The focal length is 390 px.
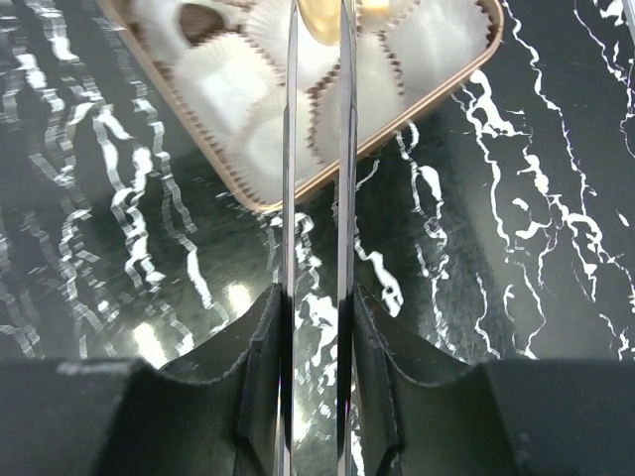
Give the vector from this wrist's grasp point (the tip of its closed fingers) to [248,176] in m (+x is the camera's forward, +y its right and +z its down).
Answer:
(0.126, -0.050, -0.066)

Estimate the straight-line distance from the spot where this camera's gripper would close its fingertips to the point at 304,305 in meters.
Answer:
0.162

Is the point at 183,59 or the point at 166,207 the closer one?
the point at 183,59

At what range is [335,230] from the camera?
11.63 inches

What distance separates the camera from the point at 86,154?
1.034ft

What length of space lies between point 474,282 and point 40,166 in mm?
364

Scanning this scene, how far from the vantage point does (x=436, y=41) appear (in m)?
0.258

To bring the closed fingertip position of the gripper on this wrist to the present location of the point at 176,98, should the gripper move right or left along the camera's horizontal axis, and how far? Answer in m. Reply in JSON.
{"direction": "left", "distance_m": 0.092}

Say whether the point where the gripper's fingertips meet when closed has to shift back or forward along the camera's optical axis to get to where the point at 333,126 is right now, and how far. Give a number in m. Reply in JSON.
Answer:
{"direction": "forward", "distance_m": 0.106}

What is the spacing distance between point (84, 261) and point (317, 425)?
24.2 cm

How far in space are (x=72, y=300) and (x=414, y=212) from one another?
11.79 inches

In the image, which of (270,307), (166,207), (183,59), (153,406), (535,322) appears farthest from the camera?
(166,207)

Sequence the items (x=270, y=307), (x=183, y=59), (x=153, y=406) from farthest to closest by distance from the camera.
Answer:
(x=183, y=59)
(x=270, y=307)
(x=153, y=406)

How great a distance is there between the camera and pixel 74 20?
300 mm

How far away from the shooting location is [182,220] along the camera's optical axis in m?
0.312

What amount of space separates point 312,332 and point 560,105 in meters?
0.243

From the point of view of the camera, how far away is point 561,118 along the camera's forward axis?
0.866 ft

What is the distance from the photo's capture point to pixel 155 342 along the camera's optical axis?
33.2cm

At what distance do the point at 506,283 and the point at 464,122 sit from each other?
12.0 cm

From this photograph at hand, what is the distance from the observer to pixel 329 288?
0.303 metres

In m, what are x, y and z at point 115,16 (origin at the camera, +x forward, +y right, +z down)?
(0.244, -0.131, -0.144)

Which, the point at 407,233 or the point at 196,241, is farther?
the point at 196,241

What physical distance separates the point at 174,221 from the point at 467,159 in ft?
0.756

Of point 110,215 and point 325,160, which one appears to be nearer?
point 325,160

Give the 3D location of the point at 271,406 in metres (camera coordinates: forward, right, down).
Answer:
(0.100, -0.013, 0.042)

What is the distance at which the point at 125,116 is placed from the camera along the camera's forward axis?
1.003 ft

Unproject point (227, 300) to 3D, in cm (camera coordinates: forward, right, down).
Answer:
(31.7, -7.6, 4.8)
